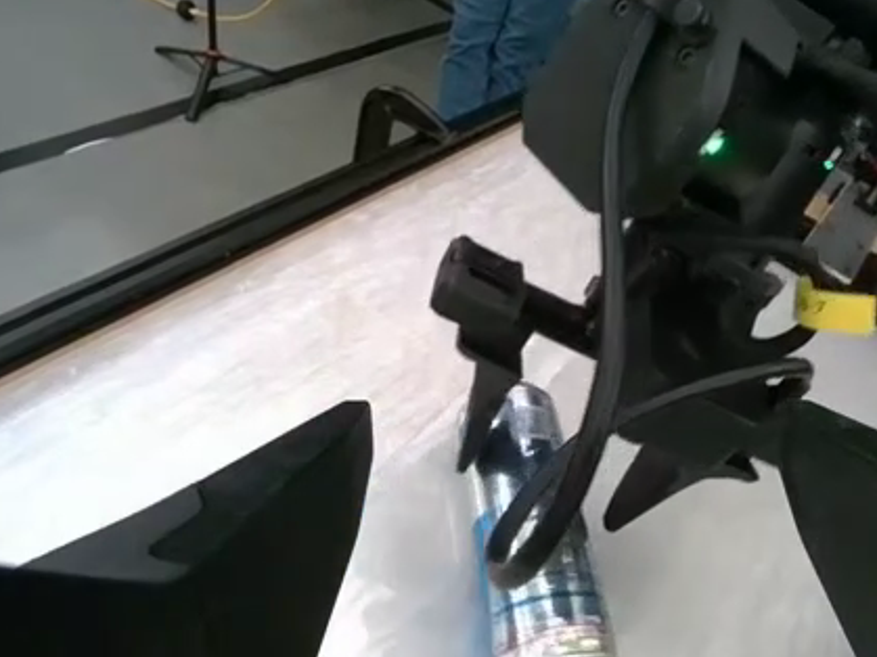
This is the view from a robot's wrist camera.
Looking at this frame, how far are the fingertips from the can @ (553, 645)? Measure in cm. roughly 18.8 centimeters
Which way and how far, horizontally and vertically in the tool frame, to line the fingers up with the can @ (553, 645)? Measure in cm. right: 0.8 centimeters and down: 15.6 centimeters
